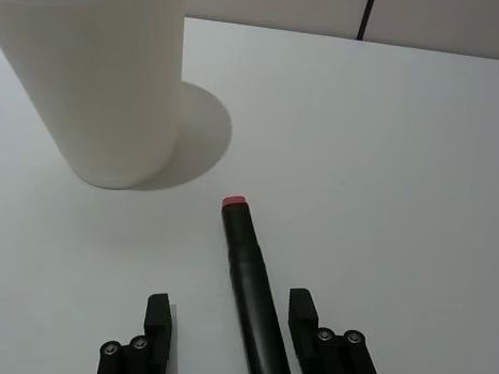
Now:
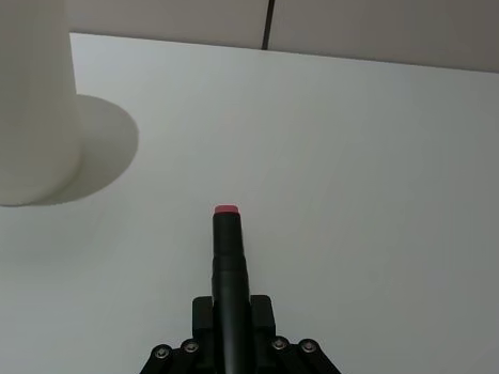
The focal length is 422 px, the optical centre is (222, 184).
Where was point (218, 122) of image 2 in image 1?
[311, 116]
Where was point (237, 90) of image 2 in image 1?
[331, 83]
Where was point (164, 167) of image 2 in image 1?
[255, 159]
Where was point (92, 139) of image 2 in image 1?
[185, 126]
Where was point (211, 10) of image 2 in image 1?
out of view
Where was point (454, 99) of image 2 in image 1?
out of view
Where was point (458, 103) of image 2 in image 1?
out of view
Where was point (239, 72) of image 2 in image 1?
[334, 63]
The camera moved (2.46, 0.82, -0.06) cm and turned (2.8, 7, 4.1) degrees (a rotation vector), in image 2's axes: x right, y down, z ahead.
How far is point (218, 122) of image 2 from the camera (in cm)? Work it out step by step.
Same point in image 1: (311, 116)
Lens distortion: small
Without the rotation = (311, 116) rotated by (-2.8, -7, -4.1) degrees = (254, 134)
Disparity in x = 254 - 218 = 36 px
Pixels from centre = 254 - 222 = 32 px
Depth = (focal length * move right - pixels from centre * move ahead) / disparity = (422 * 2.46 - 32 * (-0.06)) / 36 = (1038.12 - (-1.92)) / 36 = 1040.04 / 36 = 28.9 cm
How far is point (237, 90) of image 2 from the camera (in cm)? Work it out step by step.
Same point in image 1: (331, 83)
Lens distortion: small
Without the rotation = (331, 83) rotated by (-2.8, -7, -4.1) degrees = (270, 101)
Disparity in x = 270 - 237 = 33 px
Pixels from centre = 270 - 222 = 48 px
Depth = (focal length * move right - pixels from centre * move ahead) / disparity = (422 * 2.46 - 48 * (-0.06)) / 33 = (1038.12 - (-2.88)) / 33 = 1041 / 33 = 31.5 cm
